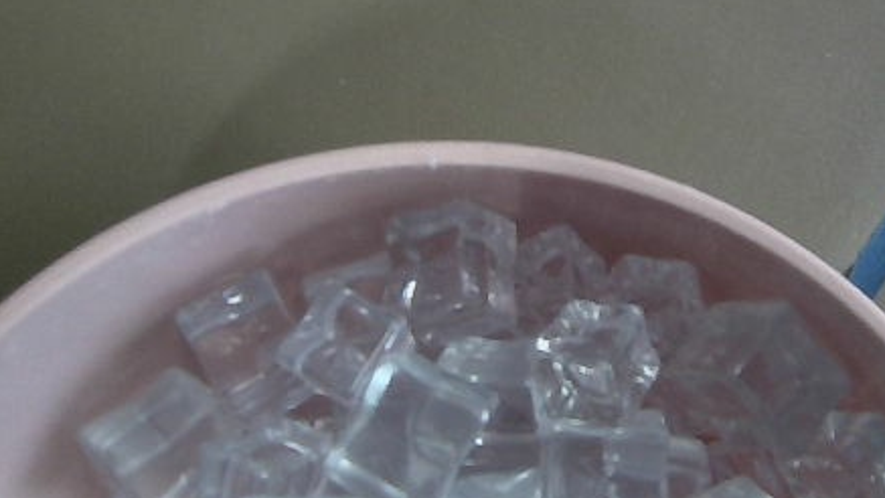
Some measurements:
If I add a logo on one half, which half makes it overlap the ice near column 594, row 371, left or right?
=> right
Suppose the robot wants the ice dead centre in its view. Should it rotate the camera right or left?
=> right
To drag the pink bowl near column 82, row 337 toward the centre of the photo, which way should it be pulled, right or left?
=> right
